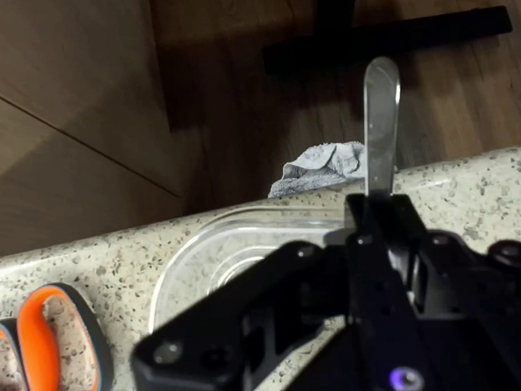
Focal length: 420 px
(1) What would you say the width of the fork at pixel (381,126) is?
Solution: Looks like 1.2 cm.
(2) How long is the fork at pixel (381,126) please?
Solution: Maybe 5.0 cm.
